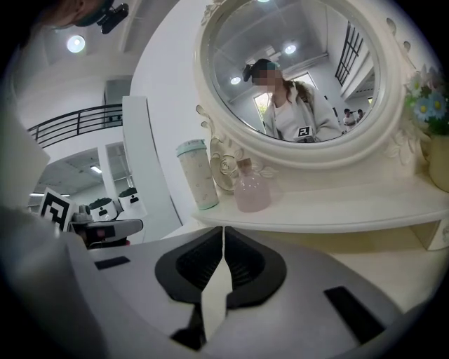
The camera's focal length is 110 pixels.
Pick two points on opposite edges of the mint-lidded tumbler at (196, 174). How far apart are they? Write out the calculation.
Physical span ≈ 6.7 cm
Edges: (186, 178), (210, 170)
Apparent span = √((210 − 186)² + (178 − 170)²) = 25 px
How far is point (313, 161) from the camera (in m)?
0.166
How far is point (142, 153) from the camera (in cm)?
78.9
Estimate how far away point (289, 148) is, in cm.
18.8
